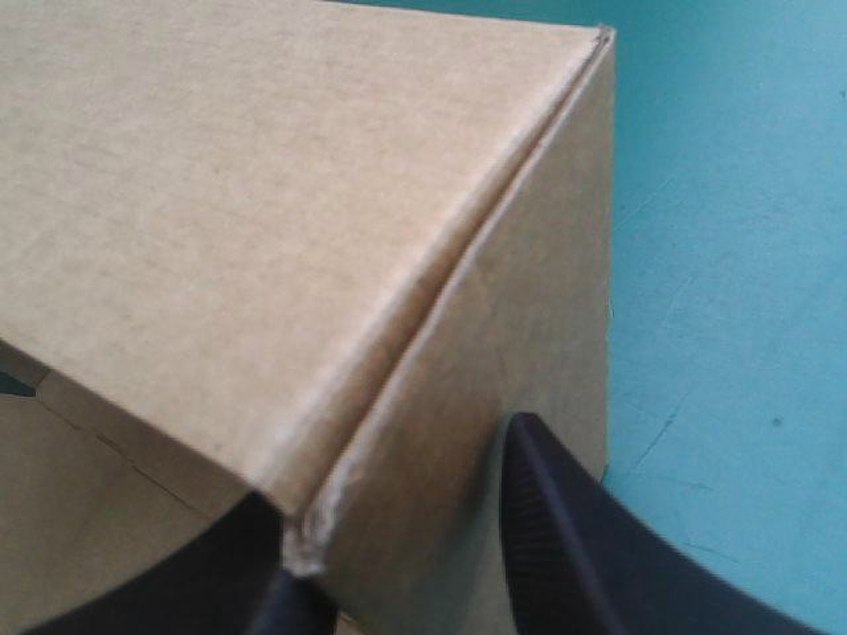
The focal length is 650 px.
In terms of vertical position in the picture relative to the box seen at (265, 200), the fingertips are further down.
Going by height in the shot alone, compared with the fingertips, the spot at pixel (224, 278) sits higher.
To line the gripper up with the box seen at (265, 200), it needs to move 2.4cm to the left.
